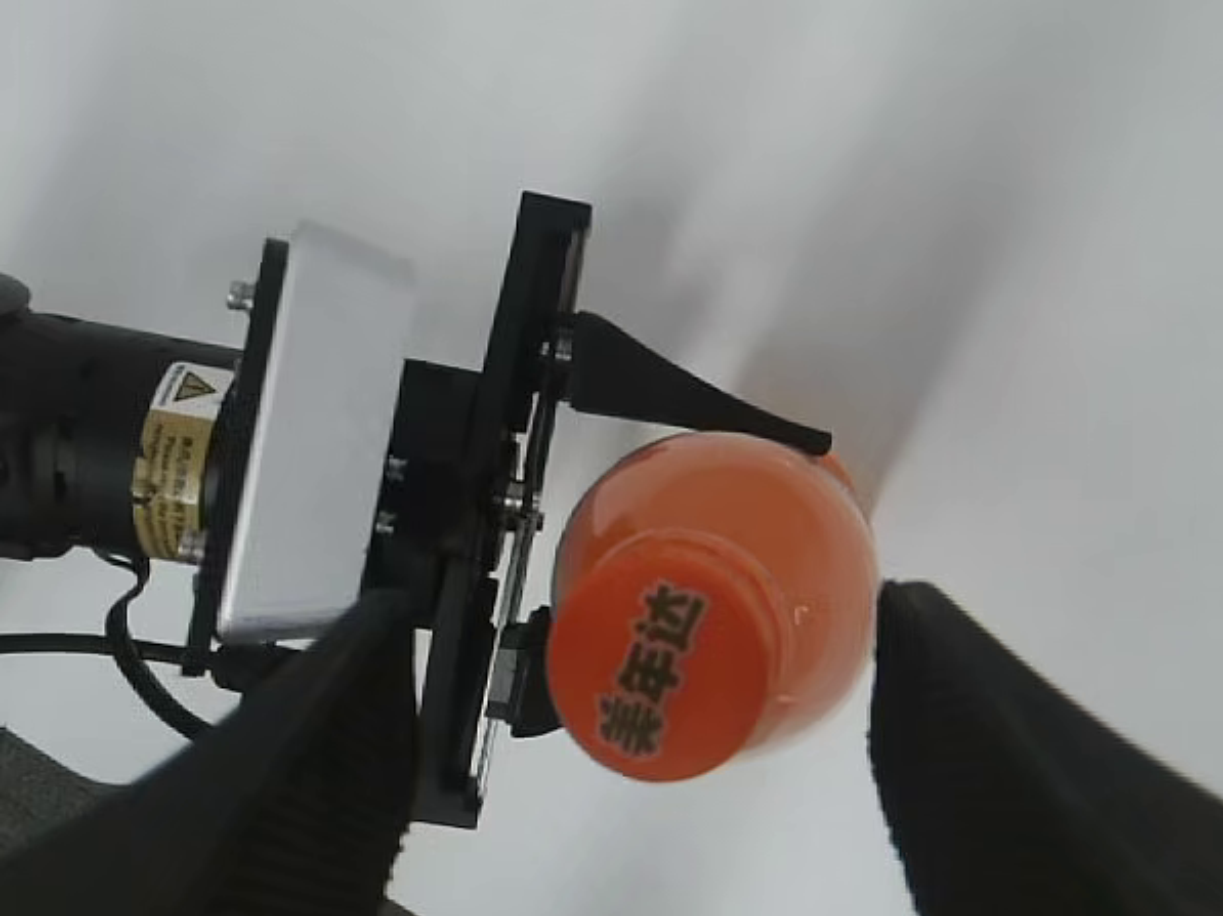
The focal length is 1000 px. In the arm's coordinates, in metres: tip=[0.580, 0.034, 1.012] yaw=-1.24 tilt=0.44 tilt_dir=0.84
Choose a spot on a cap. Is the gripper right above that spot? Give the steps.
Cap: pixel (660, 669)
Going straight down, the gripper lands at: (658, 654)
Error right in the picture ~ 0.000 m
Error up in the picture ~ -0.002 m
Picture right, in the arm's axes = (cos(yaw), sin(yaw)) = (cos(-1.24), sin(-1.24)) = (0.325, -0.946)
Picture up, in the arm's axes = (-sin(yaw), cos(yaw)) = (0.946, 0.325)
Move = error right * picture right + error up * picture up = 0.000 * (0.325, -0.946) + (-0.002) * (0.946, 0.325) = (-0.002, -0.001) m
Target = tip + move = (0.580, 0.034) + (-0.002, -0.001) = (0.578, 0.033) m
Length of the move = sqrt((-0.002)**2 + (-0.001)**2) = 0.002 m
Lined up (within 0.02 m)? 0.002 < 0.02, so yes
